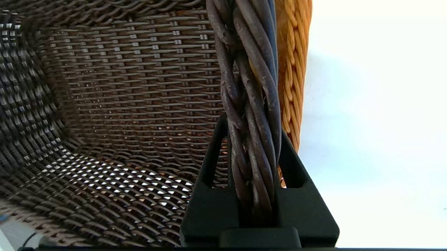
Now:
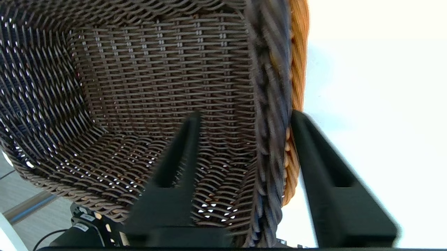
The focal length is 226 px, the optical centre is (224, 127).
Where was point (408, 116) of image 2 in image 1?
[393, 105]
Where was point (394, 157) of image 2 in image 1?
[381, 144]
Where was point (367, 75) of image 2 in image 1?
[356, 67]
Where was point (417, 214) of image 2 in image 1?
[402, 199]
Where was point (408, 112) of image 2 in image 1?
[393, 101]
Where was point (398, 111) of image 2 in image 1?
[384, 101]
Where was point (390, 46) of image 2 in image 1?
[377, 39]
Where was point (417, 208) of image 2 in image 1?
[401, 193]
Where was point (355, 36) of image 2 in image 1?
[345, 30]
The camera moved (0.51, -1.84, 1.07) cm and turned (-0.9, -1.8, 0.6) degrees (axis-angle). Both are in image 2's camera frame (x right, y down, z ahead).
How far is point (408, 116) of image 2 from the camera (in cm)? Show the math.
In image 1: (393, 105)
Lens distortion: small
Corrected for the turn = (393, 105) rotated by (0.9, 1.8, -0.6) degrees = (404, 99)
Parallax in y = 99 - 116 = -17 px
Pixels from centre = 99 - 127 = -28 px
Depth = (focal length * move down - pixels from centre * move ahead) / parallax = (226 * (-1.84) - (-28) * 1.07) / (-17) = (-415.84 - (-29.96)) / (-17) = -385.88 / (-17) = 22.7 cm
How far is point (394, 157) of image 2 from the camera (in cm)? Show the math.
In image 1: (381, 144)
Lens distortion: small
Corrected for the turn = (381, 144) rotated by (0.9, 1.8, -0.6) degrees = (392, 139)
Parallax in y = 139 - 157 = -18 px
Pixels from centre = 139 - 127 = 12 px
Depth = (focal length * move down - pixels from centre * move ahead) / parallax = (226 * (-1.84) - 12 * 1.07) / (-18) = (-415.84 - 12.84) / (-18) = -428.68 / (-18) = 23.8 cm
